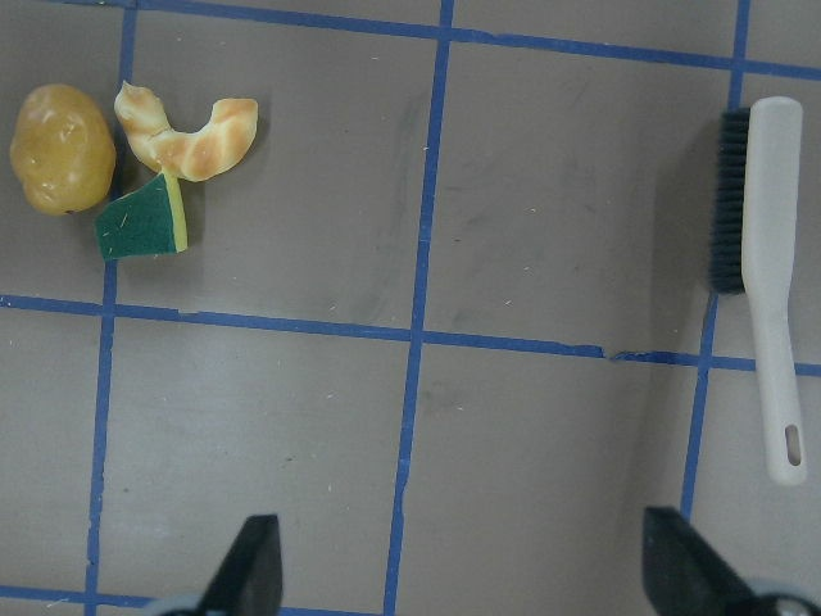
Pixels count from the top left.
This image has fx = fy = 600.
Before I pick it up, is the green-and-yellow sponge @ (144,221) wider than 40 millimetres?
yes
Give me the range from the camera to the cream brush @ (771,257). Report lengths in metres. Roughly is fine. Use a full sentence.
The range from the camera to the cream brush @ (771,257) is 0.43 metres.
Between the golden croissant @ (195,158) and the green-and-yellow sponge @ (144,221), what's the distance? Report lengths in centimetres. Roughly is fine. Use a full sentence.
The distance of the golden croissant @ (195,158) from the green-and-yellow sponge @ (144,221) is about 6 centimetres.
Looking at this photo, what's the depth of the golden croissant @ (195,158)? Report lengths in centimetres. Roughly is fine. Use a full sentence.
Measured from the camera, the golden croissant @ (195,158) is 44 centimetres away.
